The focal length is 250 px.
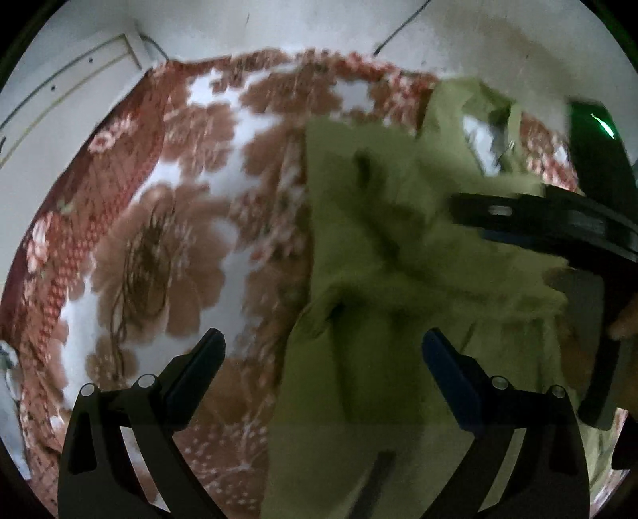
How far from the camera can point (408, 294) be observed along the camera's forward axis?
21.8 cm

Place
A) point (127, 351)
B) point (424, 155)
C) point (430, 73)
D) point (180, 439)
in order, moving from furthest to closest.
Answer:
point (430, 73) > point (424, 155) > point (127, 351) > point (180, 439)

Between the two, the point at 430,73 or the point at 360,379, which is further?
the point at 430,73

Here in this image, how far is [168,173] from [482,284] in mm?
447

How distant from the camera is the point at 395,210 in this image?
0.257 m

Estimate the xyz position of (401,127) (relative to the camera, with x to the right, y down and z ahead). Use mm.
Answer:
(154, -264, 405)

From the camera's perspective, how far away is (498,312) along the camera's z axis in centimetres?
22.4

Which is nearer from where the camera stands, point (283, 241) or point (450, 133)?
point (283, 241)

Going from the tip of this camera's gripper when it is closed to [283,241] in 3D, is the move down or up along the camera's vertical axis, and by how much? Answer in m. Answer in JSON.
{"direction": "up", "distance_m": 0.058}

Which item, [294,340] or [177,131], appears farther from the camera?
[177,131]

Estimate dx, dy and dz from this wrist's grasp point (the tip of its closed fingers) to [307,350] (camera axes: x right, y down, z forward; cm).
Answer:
(-1.1, 3.1, 4.5)

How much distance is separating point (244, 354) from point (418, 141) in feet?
1.252

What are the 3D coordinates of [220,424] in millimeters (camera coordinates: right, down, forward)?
(-87, 138, 161)

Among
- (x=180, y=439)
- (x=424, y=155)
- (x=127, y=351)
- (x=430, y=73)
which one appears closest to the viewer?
(x=180, y=439)

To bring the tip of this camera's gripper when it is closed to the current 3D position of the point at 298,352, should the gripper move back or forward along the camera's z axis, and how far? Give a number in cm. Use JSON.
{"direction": "forward", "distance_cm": 4.5}

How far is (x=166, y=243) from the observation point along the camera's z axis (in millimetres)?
240

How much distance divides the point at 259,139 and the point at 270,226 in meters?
0.180

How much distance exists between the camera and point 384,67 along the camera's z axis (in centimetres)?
47.0

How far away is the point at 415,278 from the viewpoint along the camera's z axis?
0.226m

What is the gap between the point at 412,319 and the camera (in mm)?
208

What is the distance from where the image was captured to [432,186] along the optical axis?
292mm

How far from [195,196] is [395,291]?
26.7cm

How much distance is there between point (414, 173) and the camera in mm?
297

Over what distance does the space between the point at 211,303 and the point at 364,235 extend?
0.165m

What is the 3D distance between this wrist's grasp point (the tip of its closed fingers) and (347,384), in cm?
7.1

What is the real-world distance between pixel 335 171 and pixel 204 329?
0.230 metres

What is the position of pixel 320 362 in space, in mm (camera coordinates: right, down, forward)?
(-1, 74, 171)
